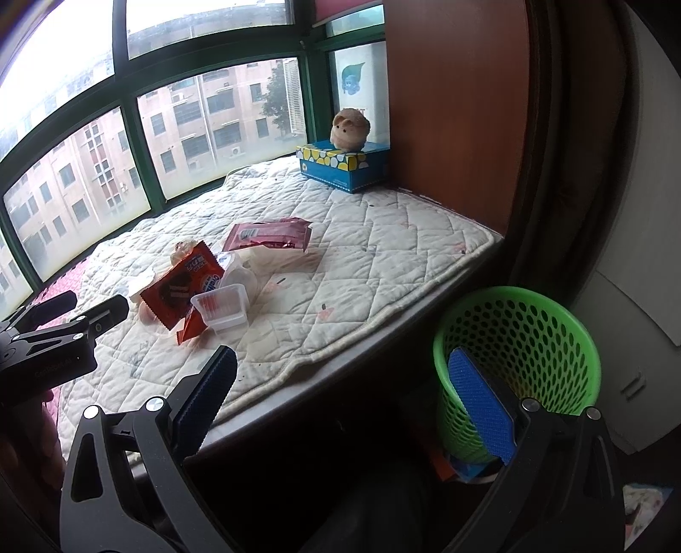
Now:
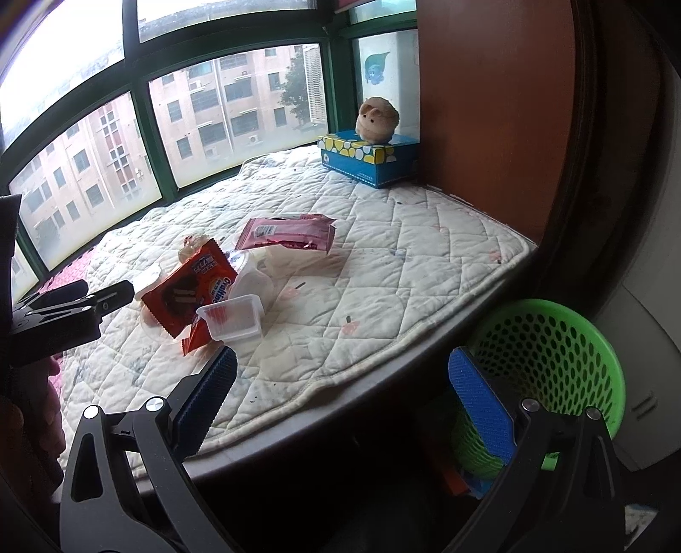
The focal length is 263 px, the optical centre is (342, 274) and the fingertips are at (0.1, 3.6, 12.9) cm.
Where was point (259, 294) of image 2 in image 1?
[244, 285]
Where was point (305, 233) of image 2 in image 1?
[284, 234]
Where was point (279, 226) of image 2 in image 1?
[261, 229]
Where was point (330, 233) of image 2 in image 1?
[307, 234]
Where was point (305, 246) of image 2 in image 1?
[284, 245]
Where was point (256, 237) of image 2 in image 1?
[241, 239]
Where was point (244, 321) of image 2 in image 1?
[232, 309]
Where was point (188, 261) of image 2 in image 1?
[181, 261]
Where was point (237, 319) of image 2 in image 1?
[226, 308]
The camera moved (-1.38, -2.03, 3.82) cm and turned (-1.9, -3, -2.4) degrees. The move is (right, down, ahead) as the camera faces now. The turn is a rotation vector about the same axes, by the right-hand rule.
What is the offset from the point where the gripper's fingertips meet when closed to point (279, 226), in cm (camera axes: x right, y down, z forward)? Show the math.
Match in image 1: (261, 229)
Lens distortion: small
With the camera's turn undone = (261, 229) rotated by (1.9, 3, 2.4) degrees = (277, 218)
Disparity in y = 218 − 226 = -8 px, too small to triangulate
Depth by eye ≈ 33.8 cm
Right of the camera ≈ -8.4 cm
Down from the camera ≈ -6.3 cm
Offset = (right, down, depth) − fingertips = (-8.4, -6.3, 33.8) − (0.1, 3.6, 12.9) = (-8.5, -9.9, 20.9) cm
Would closing now pinch that exact spot? no
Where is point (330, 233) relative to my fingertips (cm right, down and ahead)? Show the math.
Match in image 1: (307, 234)
Lens distortion: small
With the camera's turn undone = (307, 234) rotated by (1.9, 3, 2.4) degrees = (323, 224)
Disparity in y = 224 − 233 = -9 px, too small to triangulate
Depth by eye ≈ 34.8 cm
Right of the camera = (x − centre x) × depth ÷ focal length = (330 − 342) × 34.8 ÷ 263 = -1.6 cm
Down from the camera = (y − centre y) × depth ÷ focal length = (233 − 274) × 34.8 ÷ 263 = -5.4 cm
Offset = (right, down, depth) − fingertips = (-1.6, -5.4, 34.8) − (0.1, 3.6, 12.9) = (-1.7, -9.0, 21.9) cm
Would closing now pinch that exact spot? no
